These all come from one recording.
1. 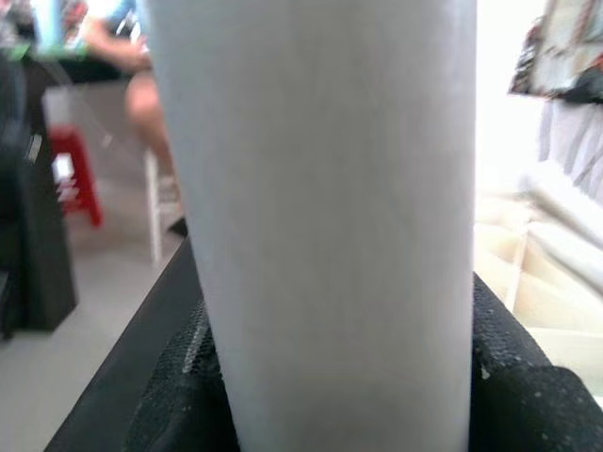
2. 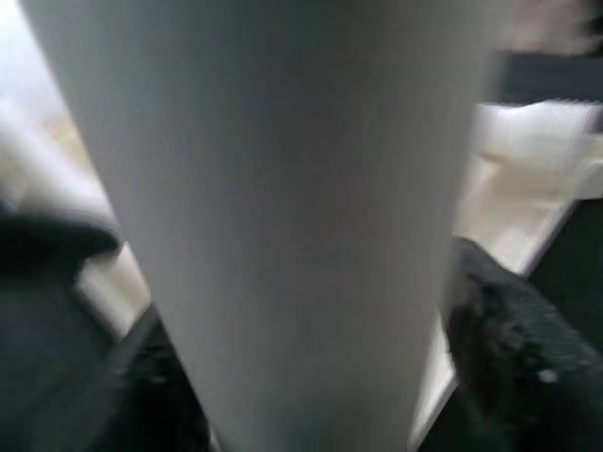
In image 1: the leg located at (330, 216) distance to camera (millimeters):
56
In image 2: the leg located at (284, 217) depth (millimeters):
45
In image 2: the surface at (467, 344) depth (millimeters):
73
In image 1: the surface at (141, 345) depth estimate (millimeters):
202
